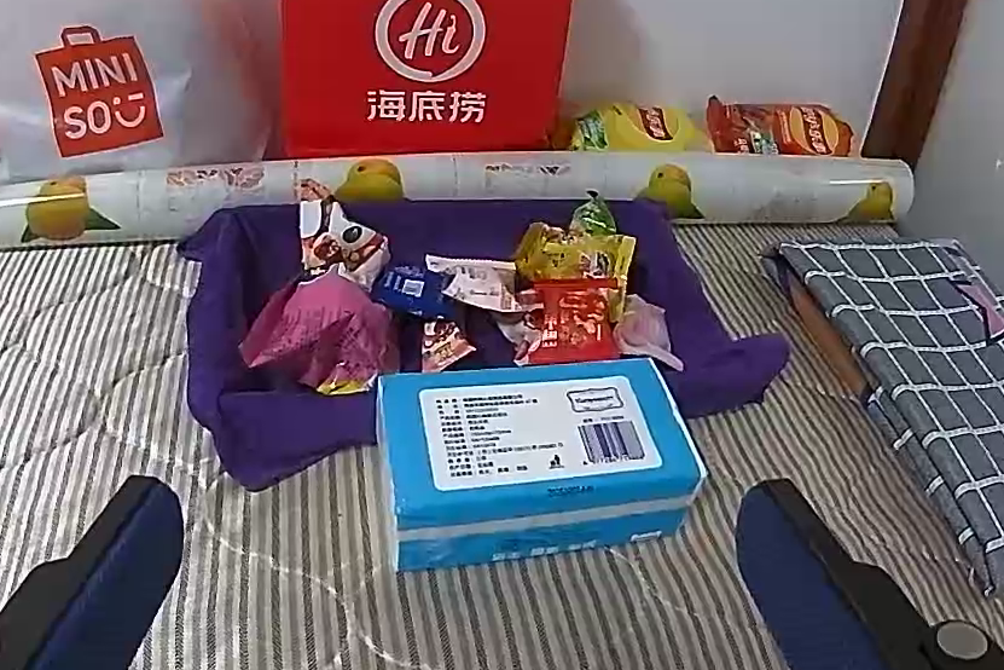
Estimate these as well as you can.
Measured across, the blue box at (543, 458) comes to 99 millimeters.
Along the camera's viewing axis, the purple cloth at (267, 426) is 389 millimeters out.
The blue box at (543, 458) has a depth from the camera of 349 millimeters.
